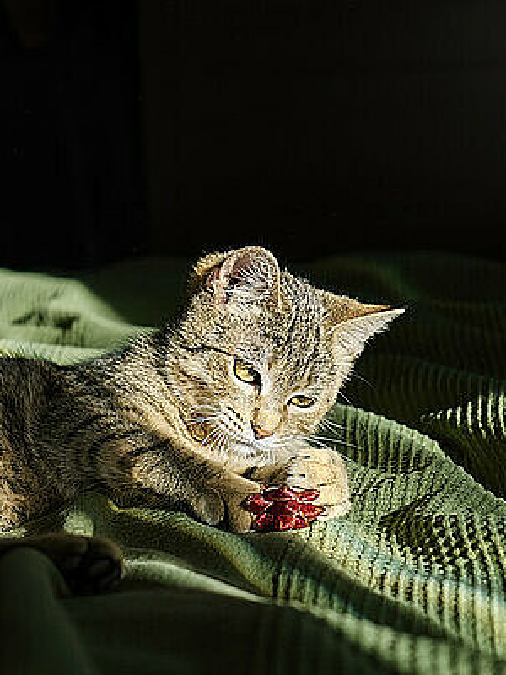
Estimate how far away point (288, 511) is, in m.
0.531
